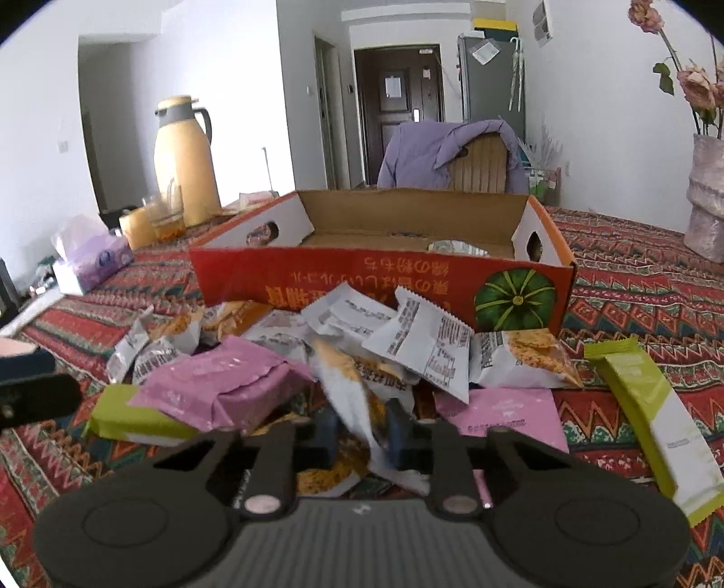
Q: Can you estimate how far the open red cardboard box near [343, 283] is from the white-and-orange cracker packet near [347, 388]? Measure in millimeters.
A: 129 mm.
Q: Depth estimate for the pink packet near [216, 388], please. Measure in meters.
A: 0.152 m.
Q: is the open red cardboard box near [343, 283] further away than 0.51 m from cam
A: Nope.
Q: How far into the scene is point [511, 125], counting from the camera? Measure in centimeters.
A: 236.6 cm.
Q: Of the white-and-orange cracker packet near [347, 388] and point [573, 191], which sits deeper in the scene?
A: Point [573, 191].
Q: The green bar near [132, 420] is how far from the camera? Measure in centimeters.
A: 17.3 cm.
